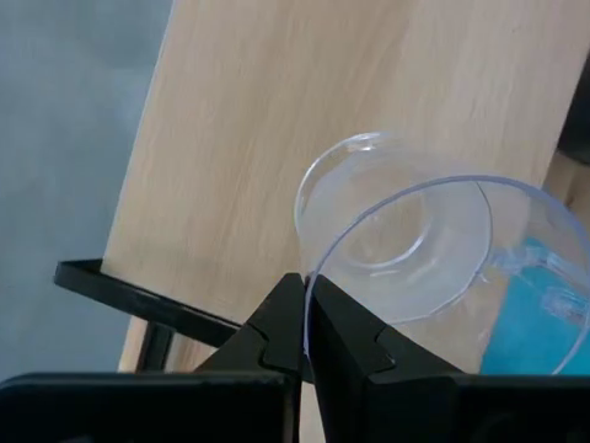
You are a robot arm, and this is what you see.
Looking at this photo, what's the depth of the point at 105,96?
roughly 1191 mm
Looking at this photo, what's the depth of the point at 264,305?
roughly 84 mm
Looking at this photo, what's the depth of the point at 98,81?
roughly 1193 mm
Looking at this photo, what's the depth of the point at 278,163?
roughly 194 mm
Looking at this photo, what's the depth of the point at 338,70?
roughly 189 mm
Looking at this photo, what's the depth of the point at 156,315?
roughly 170 mm
